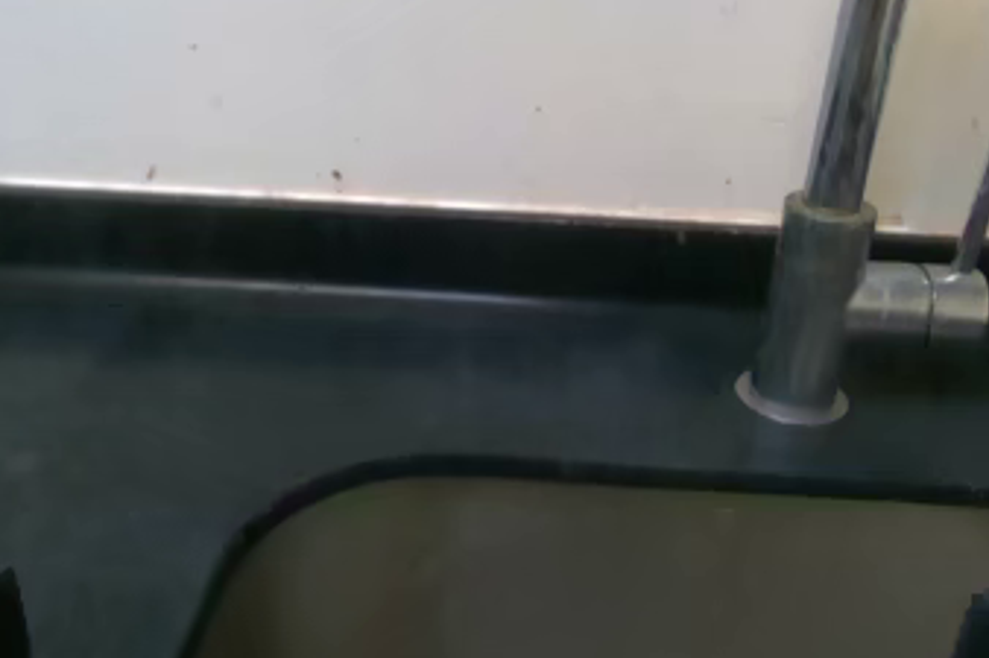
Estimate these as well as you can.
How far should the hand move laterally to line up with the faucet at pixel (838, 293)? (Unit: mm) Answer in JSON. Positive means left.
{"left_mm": -116}
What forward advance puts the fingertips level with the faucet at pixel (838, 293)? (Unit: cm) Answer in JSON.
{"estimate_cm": 25.7}
